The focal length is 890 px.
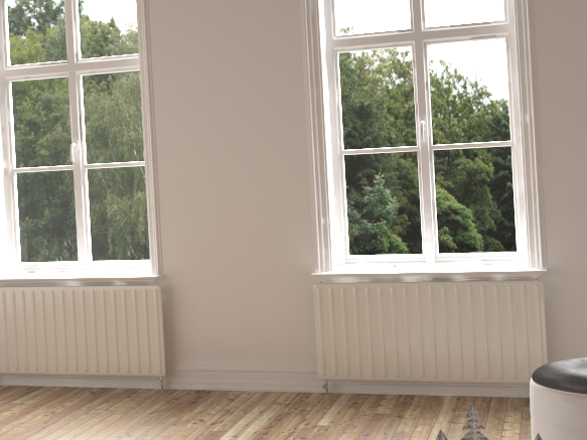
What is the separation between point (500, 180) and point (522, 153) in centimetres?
26

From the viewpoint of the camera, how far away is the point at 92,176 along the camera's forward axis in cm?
558

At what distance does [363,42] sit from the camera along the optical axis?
16.4ft

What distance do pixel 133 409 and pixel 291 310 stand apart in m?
1.01

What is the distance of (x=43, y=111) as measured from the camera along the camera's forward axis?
565cm

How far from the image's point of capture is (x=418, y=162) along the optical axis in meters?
4.99

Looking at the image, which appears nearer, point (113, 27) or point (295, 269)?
point (295, 269)

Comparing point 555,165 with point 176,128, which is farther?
point 176,128

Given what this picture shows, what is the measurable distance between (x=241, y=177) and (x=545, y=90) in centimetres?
173

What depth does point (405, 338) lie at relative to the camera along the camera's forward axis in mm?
4821

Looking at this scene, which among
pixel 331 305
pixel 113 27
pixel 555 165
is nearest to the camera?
pixel 555 165

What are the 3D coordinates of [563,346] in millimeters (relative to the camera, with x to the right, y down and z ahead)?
(1393, 652, 4671)

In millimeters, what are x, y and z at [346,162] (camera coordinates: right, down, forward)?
(307, -331, 5125)

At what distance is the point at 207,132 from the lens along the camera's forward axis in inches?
202

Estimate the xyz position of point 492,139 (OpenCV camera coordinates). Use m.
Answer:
(1.09, -0.44, 4.88)

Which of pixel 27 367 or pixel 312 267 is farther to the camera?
pixel 27 367

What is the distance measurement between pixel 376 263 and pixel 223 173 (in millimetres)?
1011

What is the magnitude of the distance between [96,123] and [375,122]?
177 centimetres

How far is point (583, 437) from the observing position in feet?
11.0

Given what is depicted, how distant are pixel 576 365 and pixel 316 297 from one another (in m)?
1.67

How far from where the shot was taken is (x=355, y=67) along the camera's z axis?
5061 mm

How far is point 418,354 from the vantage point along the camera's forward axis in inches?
189

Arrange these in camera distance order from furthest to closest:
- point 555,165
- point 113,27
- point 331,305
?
1. point 113,27
2. point 331,305
3. point 555,165
